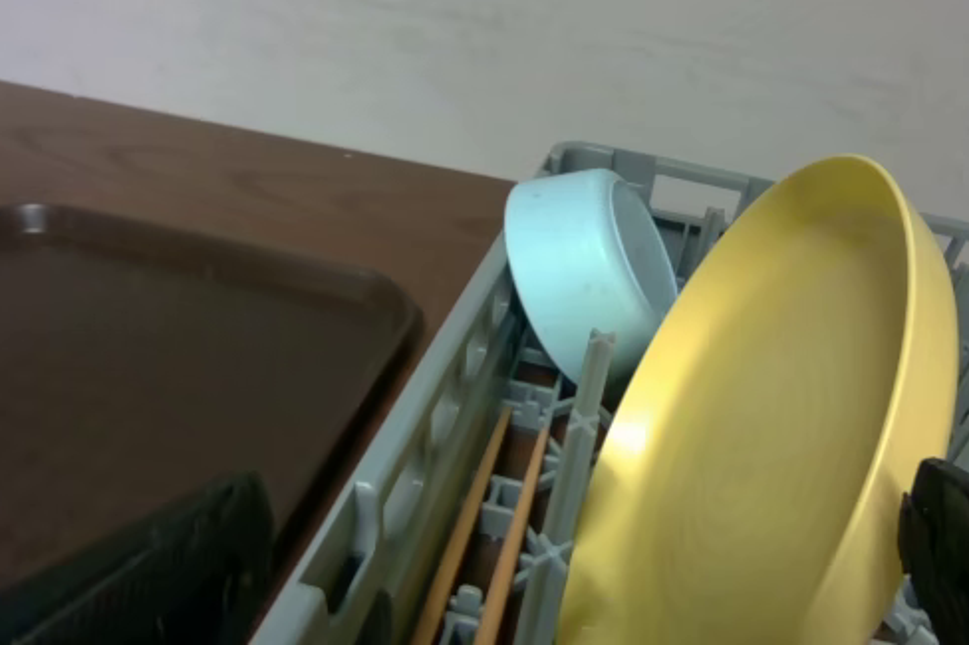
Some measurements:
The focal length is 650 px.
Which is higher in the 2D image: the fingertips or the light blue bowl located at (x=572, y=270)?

the light blue bowl located at (x=572, y=270)

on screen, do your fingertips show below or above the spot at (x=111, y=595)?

above

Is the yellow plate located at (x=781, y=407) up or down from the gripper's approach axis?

down

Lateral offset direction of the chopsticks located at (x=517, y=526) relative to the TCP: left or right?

left

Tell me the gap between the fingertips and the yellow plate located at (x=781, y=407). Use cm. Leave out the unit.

12.7

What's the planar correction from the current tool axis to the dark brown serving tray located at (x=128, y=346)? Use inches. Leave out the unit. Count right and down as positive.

-9.6, 4.0

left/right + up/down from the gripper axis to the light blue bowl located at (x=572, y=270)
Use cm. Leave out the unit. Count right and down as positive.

-0.3, 4.4

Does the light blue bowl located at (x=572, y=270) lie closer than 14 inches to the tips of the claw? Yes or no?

yes

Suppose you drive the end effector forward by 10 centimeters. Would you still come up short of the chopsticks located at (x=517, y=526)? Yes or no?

yes

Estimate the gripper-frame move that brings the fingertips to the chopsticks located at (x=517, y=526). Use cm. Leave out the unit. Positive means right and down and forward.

-2.6, 13.6, 13.4

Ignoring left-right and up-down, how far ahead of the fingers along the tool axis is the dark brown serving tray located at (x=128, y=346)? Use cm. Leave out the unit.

22.7

